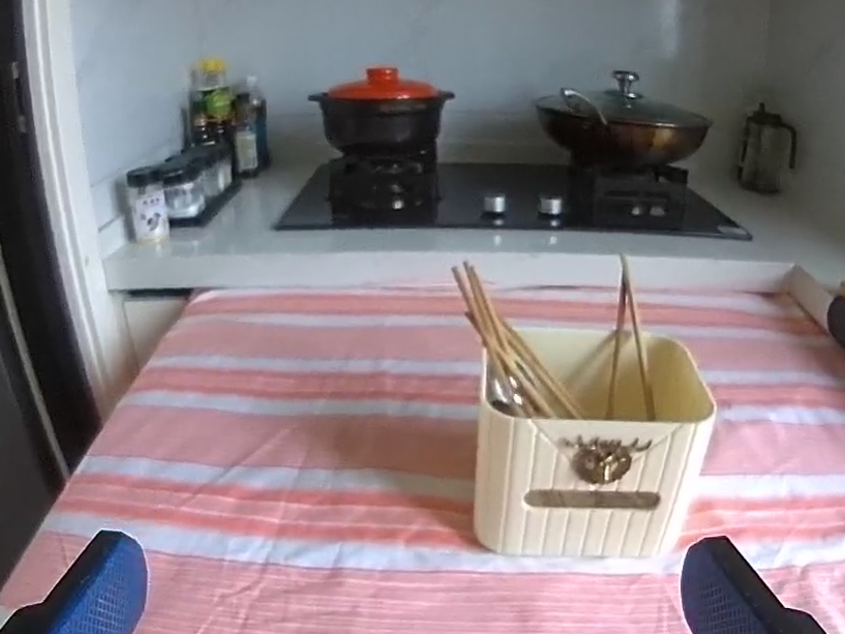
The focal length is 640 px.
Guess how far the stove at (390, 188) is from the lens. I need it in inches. 41 inches.
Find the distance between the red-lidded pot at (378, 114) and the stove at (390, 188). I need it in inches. 5 inches.
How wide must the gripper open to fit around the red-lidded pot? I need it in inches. 8 inches.
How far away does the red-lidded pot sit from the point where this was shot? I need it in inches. 38 inches.
